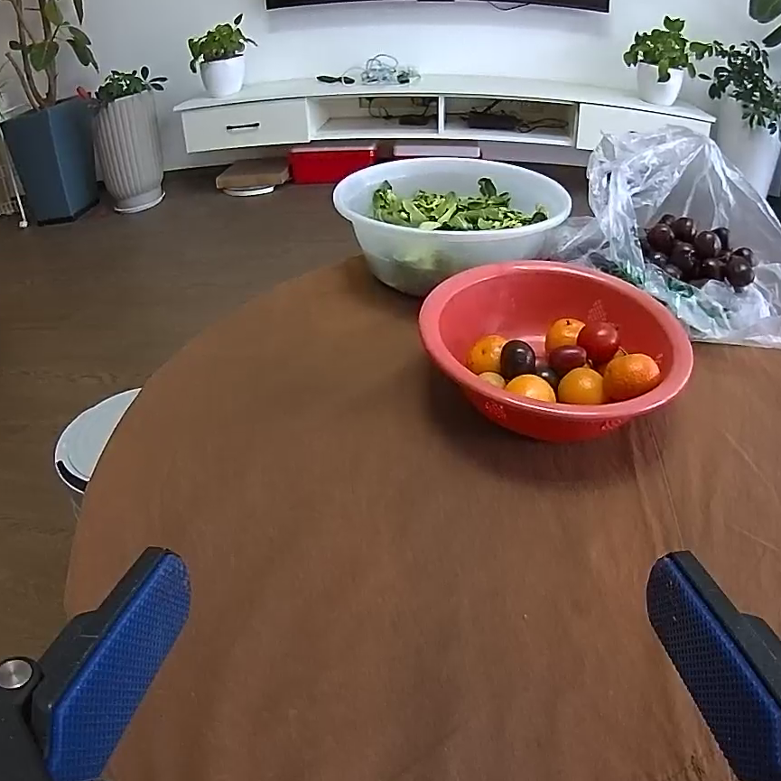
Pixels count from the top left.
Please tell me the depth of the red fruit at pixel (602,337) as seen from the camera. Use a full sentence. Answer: From the lens, the red fruit at pixel (602,337) is about 39 cm away.
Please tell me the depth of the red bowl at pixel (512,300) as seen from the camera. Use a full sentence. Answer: From the lens, the red bowl at pixel (512,300) is about 46 cm away.
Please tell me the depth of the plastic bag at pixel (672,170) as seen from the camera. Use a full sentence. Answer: From the lens, the plastic bag at pixel (672,170) is about 47 cm away.
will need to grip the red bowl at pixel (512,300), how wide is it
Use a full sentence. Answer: Measured across, the red bowl at pixel (512,300) comes to 19 cm.
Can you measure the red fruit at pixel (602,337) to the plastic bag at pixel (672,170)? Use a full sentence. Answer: Measured in 3D, the distance from the red fruit at pixel (602,337) to the plastic bag at pixel (672,170) is 22 cm.
